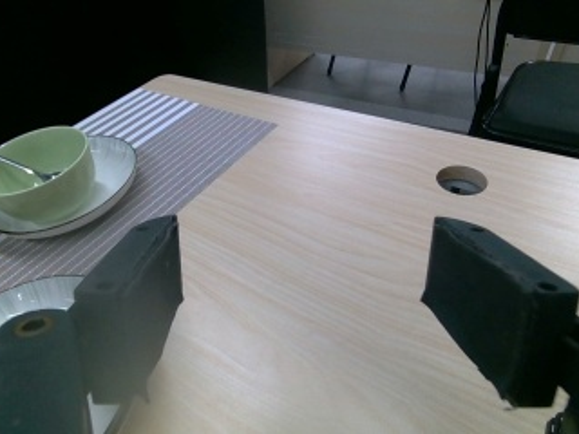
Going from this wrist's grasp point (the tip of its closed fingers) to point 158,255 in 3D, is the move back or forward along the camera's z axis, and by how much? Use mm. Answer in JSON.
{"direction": "back", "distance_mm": 32}

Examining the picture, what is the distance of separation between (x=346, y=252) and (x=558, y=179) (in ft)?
0.77

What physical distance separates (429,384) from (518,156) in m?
0.29

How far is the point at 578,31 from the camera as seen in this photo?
2.378ft

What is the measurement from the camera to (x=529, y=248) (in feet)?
1.15

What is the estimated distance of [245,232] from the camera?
39.5 centimetres

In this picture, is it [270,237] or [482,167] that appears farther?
[482,167]

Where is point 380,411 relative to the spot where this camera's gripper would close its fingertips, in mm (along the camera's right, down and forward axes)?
(57, 123, 151)

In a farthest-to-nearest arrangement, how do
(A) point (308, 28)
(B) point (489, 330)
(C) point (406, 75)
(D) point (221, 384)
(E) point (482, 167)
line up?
(C) point (406, 75) > (A) point (308, 28) > (E) point (482, 167) > (D) point (221, 384) > (B) point (489, 330)

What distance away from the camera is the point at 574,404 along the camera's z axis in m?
0.07

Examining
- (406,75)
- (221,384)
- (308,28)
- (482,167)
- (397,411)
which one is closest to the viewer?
(397,411)

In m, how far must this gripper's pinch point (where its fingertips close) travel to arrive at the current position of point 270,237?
0.28

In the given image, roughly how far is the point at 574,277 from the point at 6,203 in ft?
1.68

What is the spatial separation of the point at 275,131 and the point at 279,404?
0.35 meters

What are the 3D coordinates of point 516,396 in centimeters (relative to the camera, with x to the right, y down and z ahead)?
(4.1, 3.3, 7.3)

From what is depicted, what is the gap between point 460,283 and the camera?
0.09 metres

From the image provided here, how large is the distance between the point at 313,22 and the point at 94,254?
1.56 meters

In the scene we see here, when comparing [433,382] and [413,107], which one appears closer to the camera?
[433,382]

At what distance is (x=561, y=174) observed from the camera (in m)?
0.41

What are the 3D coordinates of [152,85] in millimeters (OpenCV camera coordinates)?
(-241, -231, 677)

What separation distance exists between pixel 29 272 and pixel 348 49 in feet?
5.12

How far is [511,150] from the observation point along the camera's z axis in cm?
45.1

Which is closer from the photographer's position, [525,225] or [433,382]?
[433,382]

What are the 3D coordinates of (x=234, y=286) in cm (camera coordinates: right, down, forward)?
(-4.9, 6.2, 34.7)

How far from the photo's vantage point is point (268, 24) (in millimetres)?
1779

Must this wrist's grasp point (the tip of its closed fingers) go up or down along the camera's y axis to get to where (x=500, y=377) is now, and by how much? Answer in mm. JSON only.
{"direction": "down", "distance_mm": 24}

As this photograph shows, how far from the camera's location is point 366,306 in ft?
1.05
